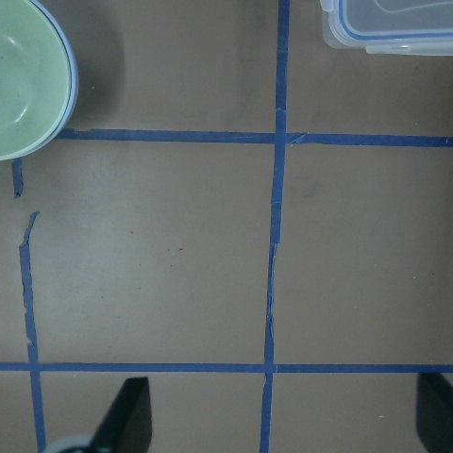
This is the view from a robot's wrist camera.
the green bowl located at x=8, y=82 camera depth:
394 mm
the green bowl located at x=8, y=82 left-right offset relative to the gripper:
Left by 229 mm
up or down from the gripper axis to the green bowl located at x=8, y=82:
Up
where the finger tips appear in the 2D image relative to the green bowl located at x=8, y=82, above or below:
Below
